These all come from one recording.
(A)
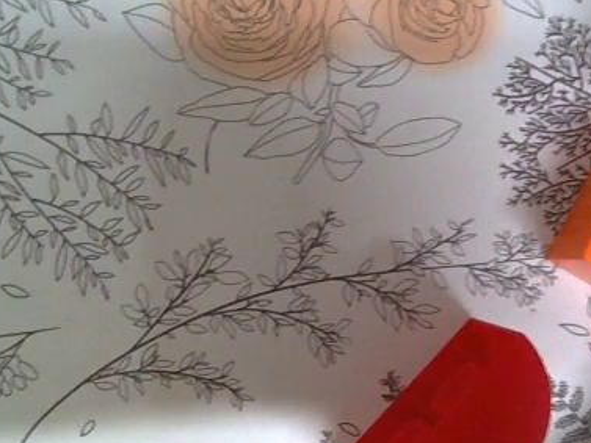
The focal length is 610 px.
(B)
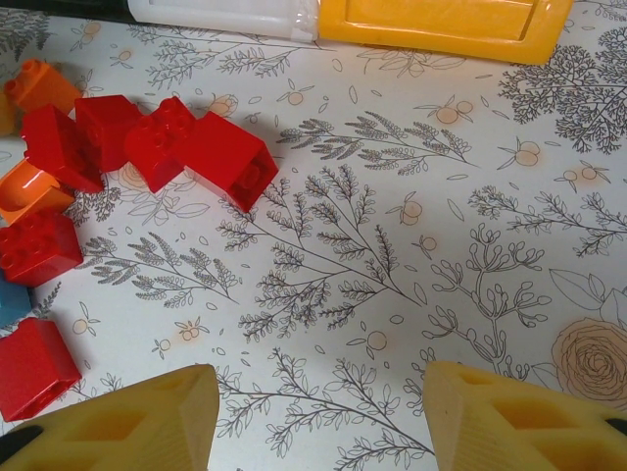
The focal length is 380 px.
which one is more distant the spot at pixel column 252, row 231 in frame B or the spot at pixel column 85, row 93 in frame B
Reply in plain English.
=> That's the spot at pixel column 85, row 93 in frame B.
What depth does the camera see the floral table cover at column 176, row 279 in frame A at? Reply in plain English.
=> Its depth is about 140 mm.
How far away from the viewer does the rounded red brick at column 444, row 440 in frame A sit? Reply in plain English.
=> About 104 mm.
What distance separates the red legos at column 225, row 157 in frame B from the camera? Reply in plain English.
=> Around 190 mm.
